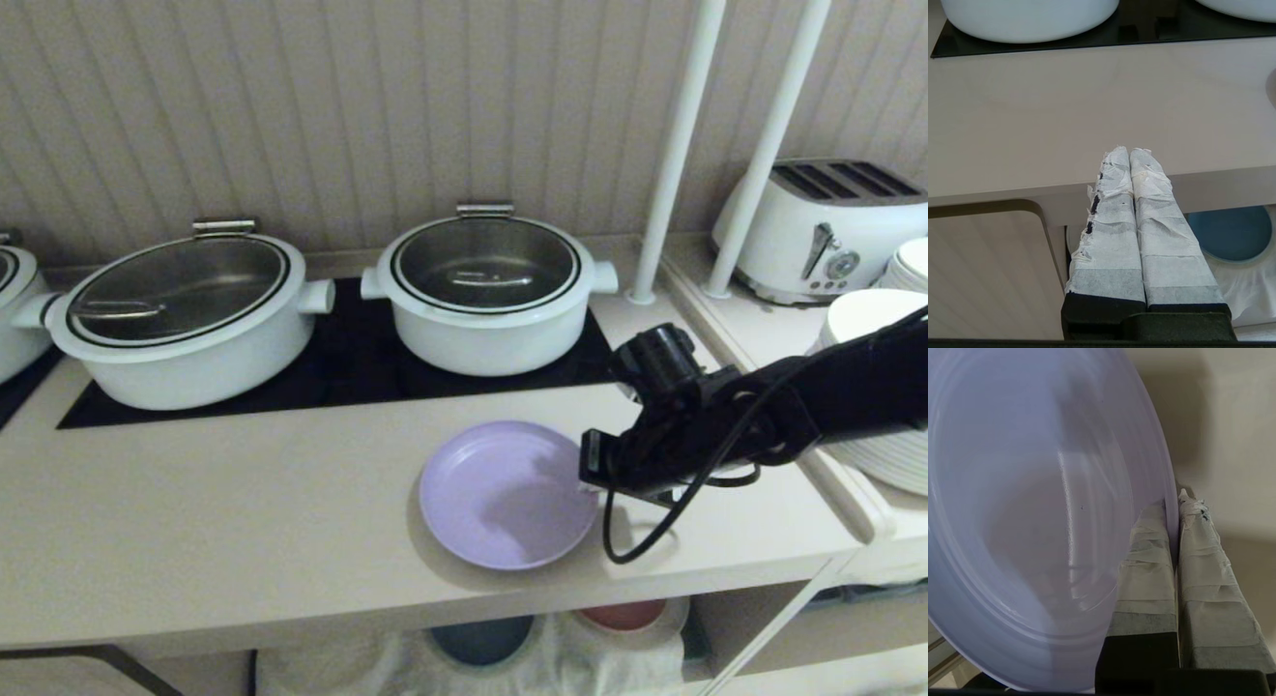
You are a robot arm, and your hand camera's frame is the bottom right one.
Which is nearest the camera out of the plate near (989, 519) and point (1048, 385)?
point (1048, 385)
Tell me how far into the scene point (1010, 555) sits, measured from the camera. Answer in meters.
approximately 0.220m
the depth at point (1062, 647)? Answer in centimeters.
approximately 19.8cm
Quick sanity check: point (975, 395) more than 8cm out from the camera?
yes
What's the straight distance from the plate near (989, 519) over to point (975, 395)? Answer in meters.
approximately 0.075m
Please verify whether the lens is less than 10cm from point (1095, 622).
no
